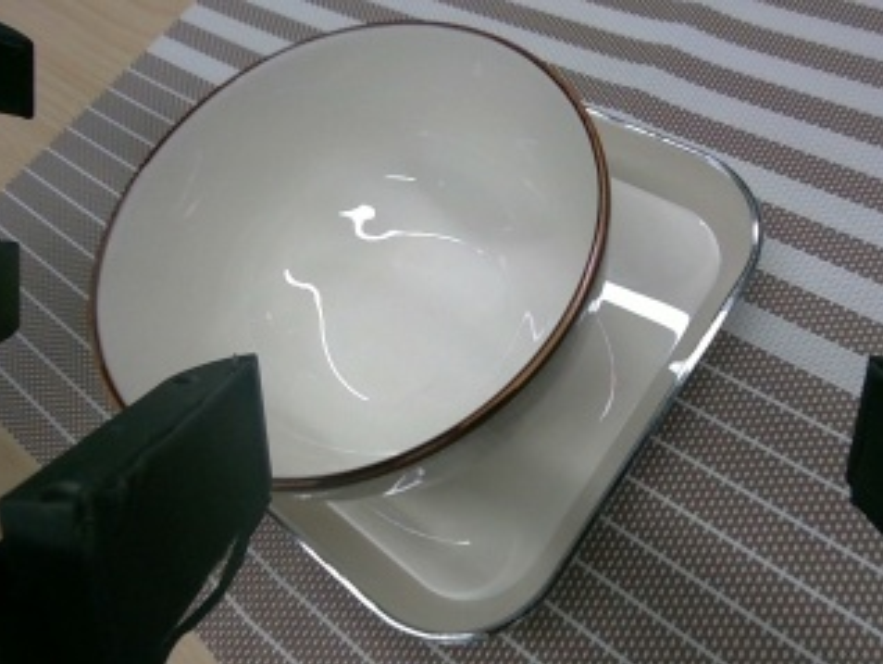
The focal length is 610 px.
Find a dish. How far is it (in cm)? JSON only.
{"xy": [451, 548], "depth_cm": 16.2}
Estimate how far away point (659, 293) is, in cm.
18.0
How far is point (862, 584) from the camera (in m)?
0.142
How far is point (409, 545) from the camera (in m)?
0.165
